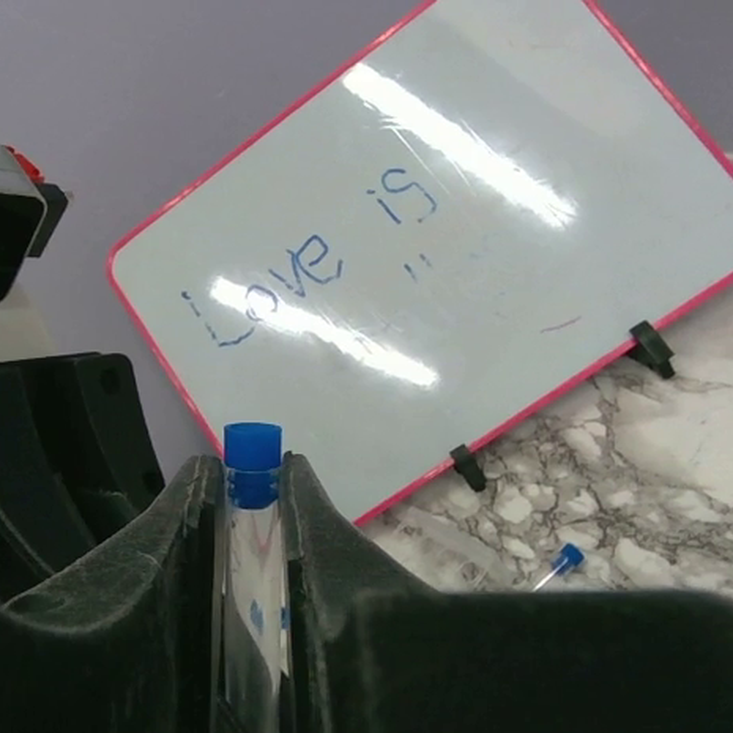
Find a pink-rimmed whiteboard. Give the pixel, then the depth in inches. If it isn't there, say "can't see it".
(456, 237), 19.9in
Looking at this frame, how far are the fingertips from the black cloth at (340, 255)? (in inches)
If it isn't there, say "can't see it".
can't see it
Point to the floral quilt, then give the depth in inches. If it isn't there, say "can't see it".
can't see it
